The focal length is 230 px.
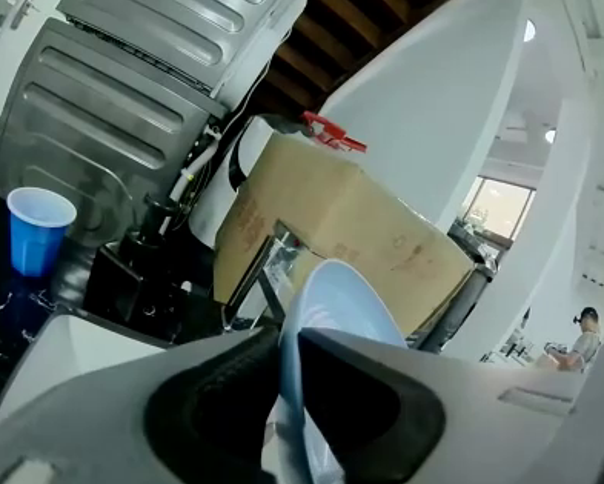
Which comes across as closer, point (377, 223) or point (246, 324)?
point (246, 324)

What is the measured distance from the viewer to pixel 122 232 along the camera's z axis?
480 mm

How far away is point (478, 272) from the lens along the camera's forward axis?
1.42 meters

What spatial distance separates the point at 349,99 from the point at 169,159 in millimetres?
1713

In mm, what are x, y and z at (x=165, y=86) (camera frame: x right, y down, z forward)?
(-294, -334, 384)

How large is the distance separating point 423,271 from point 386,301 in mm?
106

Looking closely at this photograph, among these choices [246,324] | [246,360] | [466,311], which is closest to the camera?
[246,360]

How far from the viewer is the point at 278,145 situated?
607mm

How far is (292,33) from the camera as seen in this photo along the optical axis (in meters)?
1.30

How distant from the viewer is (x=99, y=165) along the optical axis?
0.40 m

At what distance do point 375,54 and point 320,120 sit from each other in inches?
50.48

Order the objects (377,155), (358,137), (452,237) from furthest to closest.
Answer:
1. (358,137)
2. (377,155)
3. (452,237)

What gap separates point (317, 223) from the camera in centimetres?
36.1

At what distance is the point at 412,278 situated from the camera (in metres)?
0.49

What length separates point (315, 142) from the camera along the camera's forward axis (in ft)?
1.93

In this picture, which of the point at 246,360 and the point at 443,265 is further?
the point at 443,265

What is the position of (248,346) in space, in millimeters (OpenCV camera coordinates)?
(-22, 45, 93)

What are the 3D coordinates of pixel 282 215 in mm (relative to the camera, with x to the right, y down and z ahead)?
(-39, -51, 446)

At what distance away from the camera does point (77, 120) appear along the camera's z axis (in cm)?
33.6

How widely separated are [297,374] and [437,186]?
92.5 centimetres

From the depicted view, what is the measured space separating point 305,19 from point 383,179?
1.32 m

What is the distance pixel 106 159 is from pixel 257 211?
0.38 metres

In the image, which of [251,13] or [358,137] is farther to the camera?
[358,137]
